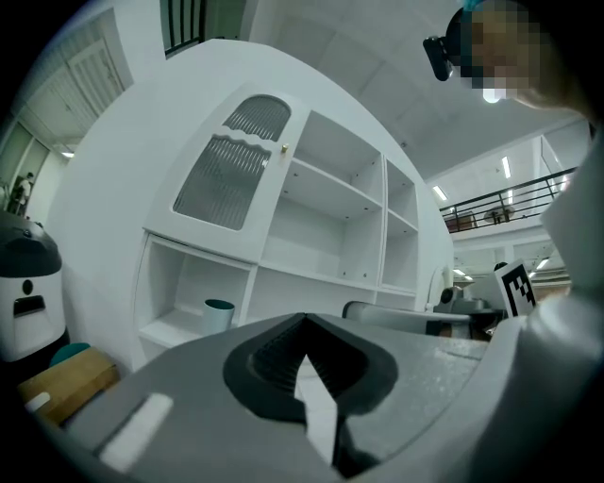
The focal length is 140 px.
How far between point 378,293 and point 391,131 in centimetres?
494.4

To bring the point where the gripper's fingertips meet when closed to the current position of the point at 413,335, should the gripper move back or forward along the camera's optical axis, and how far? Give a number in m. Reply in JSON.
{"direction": "back", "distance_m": 0.053}

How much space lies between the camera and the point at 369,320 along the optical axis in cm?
10.0

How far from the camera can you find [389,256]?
2.335 ft

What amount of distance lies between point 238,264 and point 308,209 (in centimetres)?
43.3

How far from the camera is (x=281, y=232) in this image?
0.590 meters

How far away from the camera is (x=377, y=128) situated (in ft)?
3.497

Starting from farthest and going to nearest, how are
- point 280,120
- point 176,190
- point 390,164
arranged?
point 390,164, point 280,120, point 176,190

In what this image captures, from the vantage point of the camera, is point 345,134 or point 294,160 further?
point 345,134

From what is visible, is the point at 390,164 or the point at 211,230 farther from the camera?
the point at 390,164

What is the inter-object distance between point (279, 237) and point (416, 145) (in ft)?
17.741

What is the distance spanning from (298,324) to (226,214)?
29.6cm

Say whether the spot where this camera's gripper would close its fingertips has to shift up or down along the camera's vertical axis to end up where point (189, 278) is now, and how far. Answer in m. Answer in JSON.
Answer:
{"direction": "down", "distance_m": 0.080}

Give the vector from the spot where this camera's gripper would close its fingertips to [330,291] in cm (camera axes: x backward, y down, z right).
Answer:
(-53.0, 17.7, 12.1)

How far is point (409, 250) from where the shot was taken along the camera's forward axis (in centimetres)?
61.1

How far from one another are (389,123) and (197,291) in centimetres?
538.3

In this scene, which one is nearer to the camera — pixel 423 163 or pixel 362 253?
pixel 362 253

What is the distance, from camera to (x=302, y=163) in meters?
0.398

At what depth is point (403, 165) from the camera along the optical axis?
1.103m

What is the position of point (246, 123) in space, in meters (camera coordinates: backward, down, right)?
(-0.344, -0.364, -0.172)

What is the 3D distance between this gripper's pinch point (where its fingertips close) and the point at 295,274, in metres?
0.243

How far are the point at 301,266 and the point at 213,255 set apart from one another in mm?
378

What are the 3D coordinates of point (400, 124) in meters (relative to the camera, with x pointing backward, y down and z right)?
(-2.996, -3.457, 2.869)

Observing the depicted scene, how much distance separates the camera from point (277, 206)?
0.598m

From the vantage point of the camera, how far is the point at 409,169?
1.138 metres

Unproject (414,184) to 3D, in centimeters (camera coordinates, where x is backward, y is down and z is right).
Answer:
(-65.2, -32.5, 62.9)

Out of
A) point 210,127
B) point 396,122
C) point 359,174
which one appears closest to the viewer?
point 210,127
